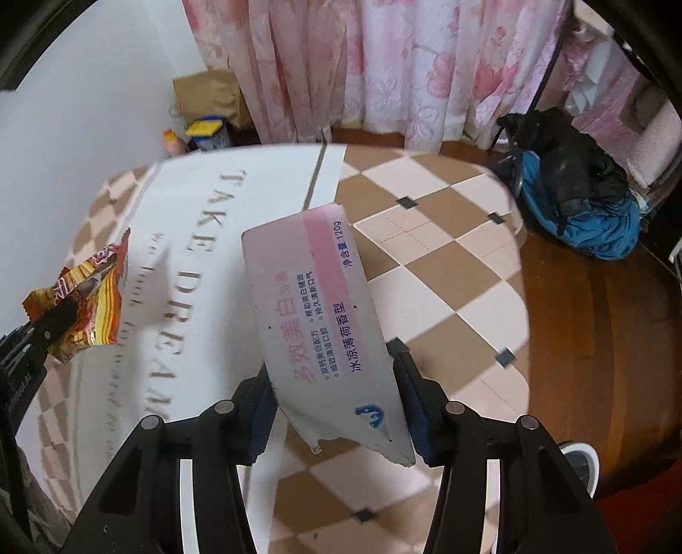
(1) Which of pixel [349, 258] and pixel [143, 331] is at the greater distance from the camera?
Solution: Pixel [143, 331].
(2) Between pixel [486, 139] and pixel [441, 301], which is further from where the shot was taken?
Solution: Pixel [486, 139].
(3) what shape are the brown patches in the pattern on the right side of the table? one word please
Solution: diamond
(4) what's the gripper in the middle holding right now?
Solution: it's holding a worn pink and white box with chinese writing on it between its two black fingers.
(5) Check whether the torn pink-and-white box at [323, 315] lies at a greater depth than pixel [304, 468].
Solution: No.
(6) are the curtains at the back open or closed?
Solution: the curtains are drawn closed.
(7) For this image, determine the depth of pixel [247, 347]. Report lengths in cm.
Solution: 17cm.
